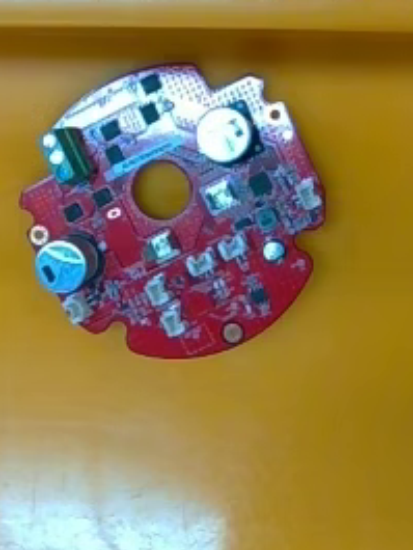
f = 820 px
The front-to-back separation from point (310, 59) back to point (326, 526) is 5 centimeters.
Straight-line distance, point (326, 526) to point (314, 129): 15 centimeters.
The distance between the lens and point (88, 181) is 26 centimeters.
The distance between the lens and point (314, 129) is 25 centimeters.
